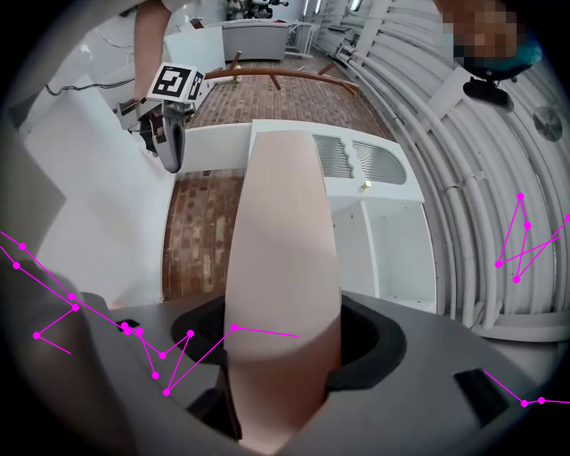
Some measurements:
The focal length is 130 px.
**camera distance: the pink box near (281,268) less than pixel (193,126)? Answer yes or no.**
Yes.

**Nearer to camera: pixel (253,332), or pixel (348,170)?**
Pixel (253,332).

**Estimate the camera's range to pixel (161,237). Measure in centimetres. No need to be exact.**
46 cm.

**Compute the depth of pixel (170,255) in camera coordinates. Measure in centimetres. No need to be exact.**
53 cm.

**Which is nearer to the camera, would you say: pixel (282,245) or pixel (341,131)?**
Pixel (282,245).

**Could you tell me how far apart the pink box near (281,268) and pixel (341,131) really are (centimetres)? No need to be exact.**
54 cm.

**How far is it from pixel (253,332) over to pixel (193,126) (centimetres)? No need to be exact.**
124 cm.

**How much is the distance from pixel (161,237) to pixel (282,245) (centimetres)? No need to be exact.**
66 cm.

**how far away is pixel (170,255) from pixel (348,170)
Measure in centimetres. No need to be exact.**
83 cm.

